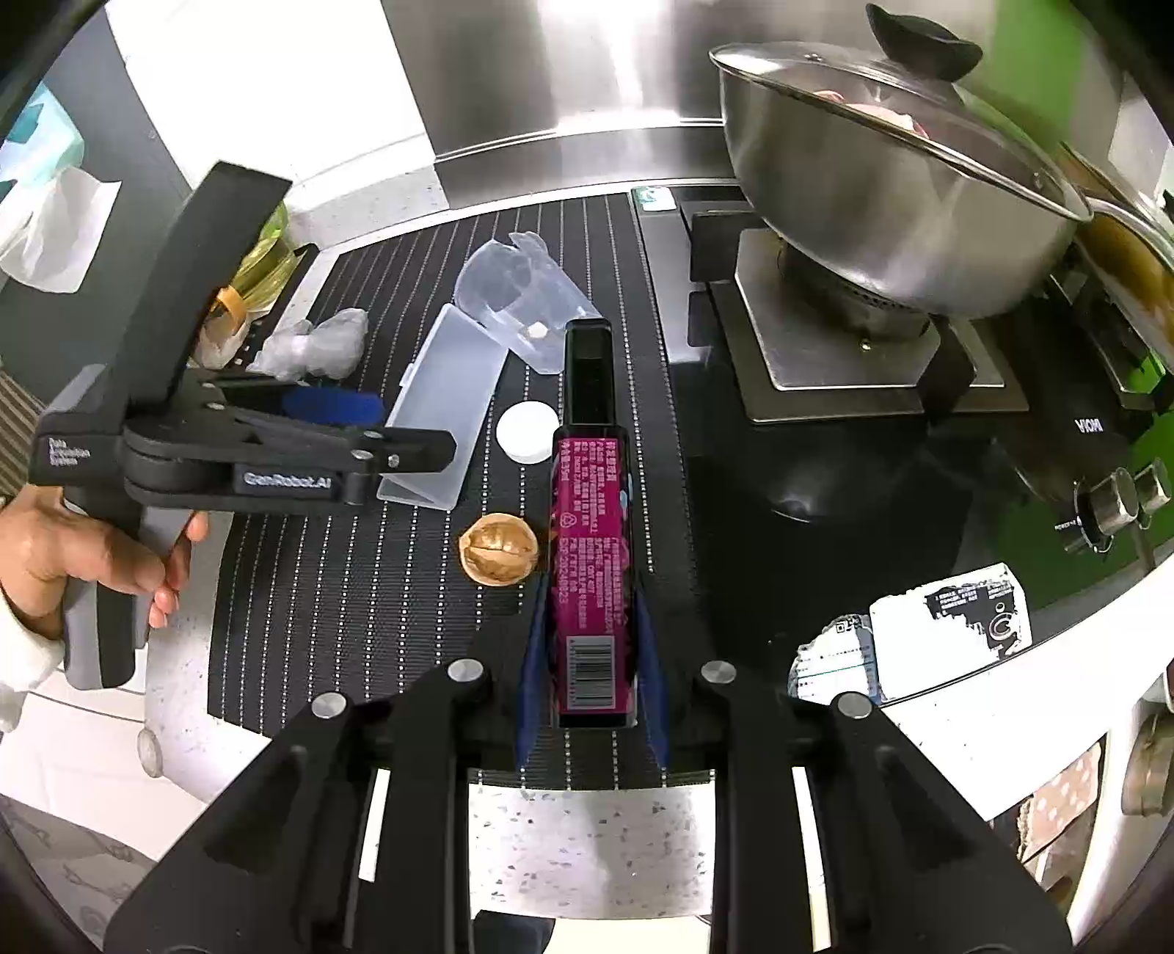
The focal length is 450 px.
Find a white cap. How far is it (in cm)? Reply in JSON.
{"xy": [527, 428], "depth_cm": 23.0}
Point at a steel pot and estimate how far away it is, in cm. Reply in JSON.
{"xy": [919, 197], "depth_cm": 10.8}
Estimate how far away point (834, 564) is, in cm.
18.4
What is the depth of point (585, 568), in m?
0.111
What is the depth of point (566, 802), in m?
0.158
